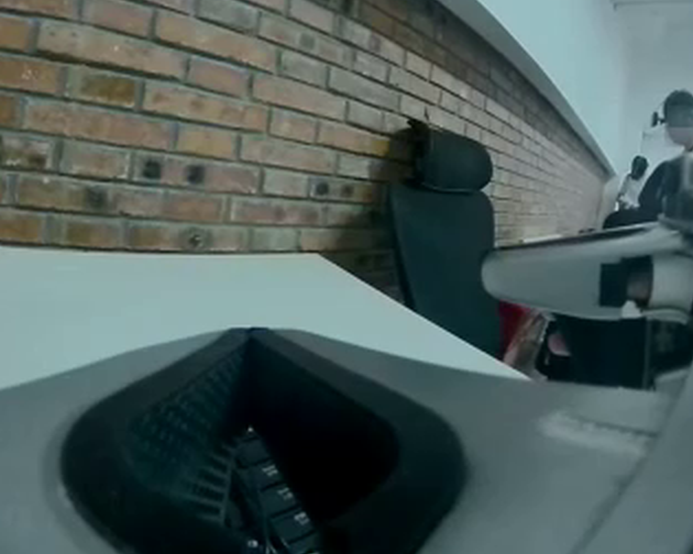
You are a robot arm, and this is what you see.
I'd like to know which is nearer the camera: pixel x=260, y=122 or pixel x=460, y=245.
Pixel x=260, y=122.
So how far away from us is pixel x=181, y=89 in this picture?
420mm.
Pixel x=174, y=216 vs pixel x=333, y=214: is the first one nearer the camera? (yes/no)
Yes.
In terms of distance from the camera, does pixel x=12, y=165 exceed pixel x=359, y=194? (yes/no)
No.
